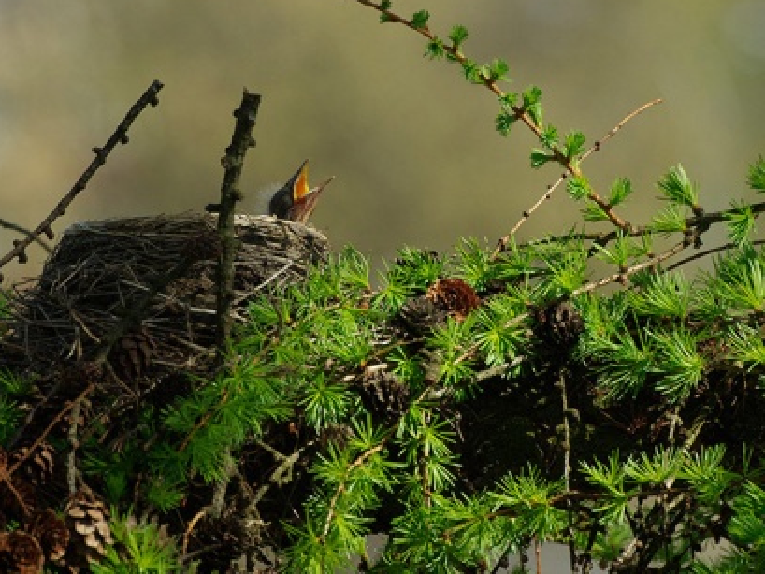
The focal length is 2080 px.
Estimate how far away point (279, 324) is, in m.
0.96
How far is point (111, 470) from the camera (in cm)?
89.9
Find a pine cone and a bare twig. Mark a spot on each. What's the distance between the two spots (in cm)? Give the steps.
Pine cone: pixel (88, 528), depth ≈ 82.9 cm
Bare twig: pixel (230, 212), depth ≈ 86.5 cm
Offset across the image ≈ 13.9 cm
Depth offset = 86.5 − 82.9 = 3.6 cm
Straight-line distance = √(offset across the image² + depth offset²) = √(13.9² + 3.6²) = 14.4 cm
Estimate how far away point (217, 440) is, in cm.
89.8
